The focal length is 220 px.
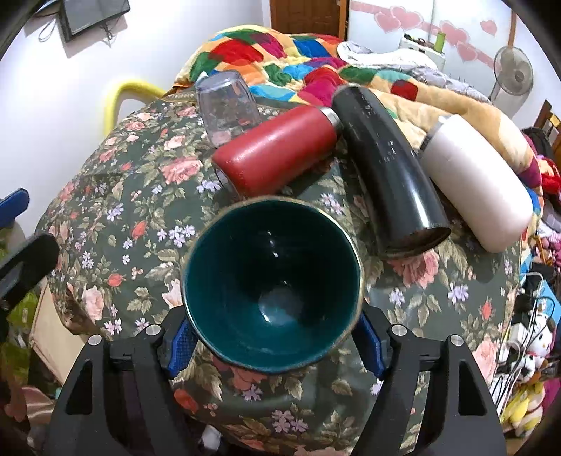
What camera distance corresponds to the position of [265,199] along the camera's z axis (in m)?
0.093

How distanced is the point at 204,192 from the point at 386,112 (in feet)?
0.678

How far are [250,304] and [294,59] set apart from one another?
83.0 cm

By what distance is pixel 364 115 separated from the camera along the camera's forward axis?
0.558ft

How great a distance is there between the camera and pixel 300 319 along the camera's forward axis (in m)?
0.111

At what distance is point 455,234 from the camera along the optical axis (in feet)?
0.540

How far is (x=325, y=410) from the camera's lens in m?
0.113

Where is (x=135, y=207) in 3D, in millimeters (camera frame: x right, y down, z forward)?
(-163, -29, 219)

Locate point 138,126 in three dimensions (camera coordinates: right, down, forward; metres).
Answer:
(-0.353, -0.278, 0.438)

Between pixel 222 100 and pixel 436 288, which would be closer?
pixel 436 288

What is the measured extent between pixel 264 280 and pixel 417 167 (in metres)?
0.139

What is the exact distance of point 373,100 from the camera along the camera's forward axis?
18.0cm

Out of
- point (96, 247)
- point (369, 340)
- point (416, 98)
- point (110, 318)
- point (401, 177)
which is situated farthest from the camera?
point (416, 98)

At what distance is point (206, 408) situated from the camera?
120 mm

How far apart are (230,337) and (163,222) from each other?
6.28 inches

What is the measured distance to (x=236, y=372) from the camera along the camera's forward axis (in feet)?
0.440

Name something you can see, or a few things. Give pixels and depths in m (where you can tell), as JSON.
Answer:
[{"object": "red metal flask", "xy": [276, 152], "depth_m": 0.161}, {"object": "white cylinder bottle", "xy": [480, 182]}, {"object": "dark green ceramic cup", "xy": [271, 284], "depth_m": 0.122}, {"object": "long black flask", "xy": [385, 164], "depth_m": 0.142}]

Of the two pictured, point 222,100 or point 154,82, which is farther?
point 154,82
